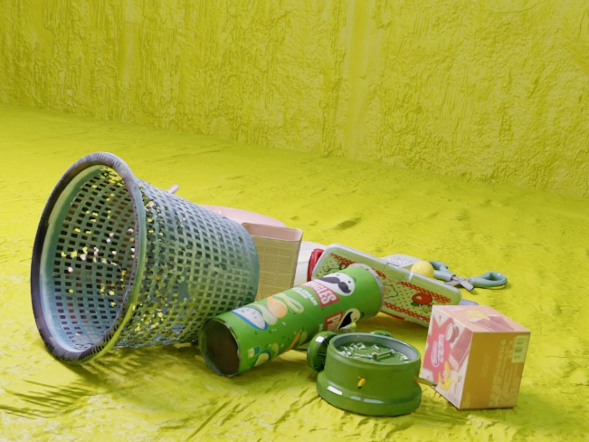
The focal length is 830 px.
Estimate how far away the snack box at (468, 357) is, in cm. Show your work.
Opposite edges: (423, 356), (526, 356)
True size ≈ 11.7 cm
Size in pixels = 526 − 423 = 103 px
Depth = focal length × true size ÷ size in pixels = 830 × 11.7 ÷ 103 = 94.3 cm
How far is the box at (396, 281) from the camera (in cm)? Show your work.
Opposite edges: (321, 253), (455, 305)
True size ≈ 20.0 cm
Size in pixels = √((455 − 321)² + (305 − 253)²) = 144 px
Depth = focal length × true size ÷ size in pixels = 830 × 20.0 ÷ 144 = 115.3 cm
